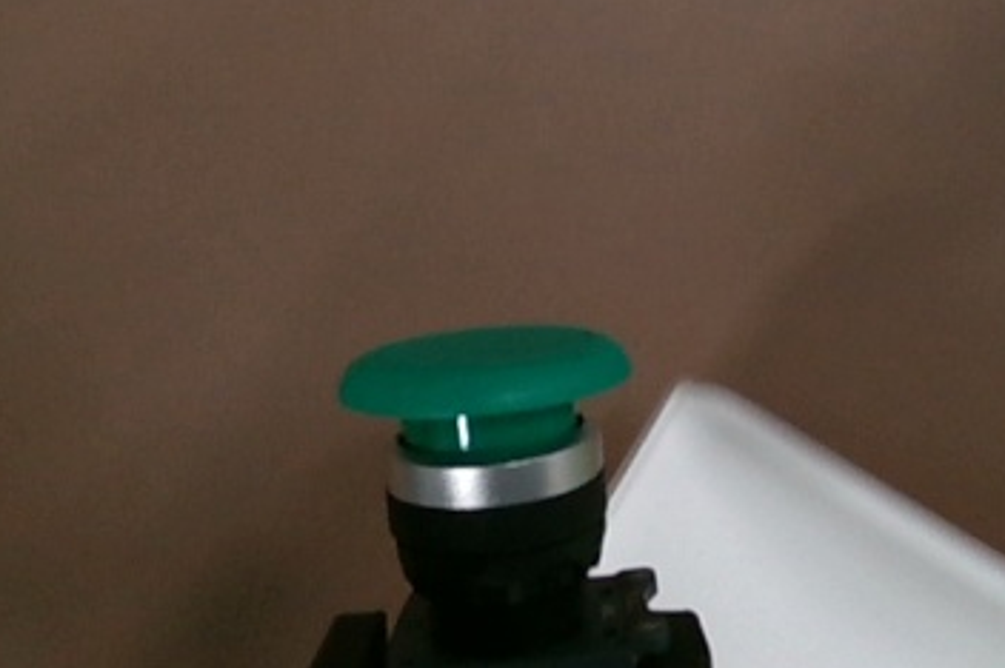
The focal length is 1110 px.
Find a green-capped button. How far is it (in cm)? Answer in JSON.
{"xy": [475, 398], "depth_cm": 13.6}
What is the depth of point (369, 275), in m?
0.352
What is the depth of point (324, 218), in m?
0.349
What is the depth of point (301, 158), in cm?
34.7
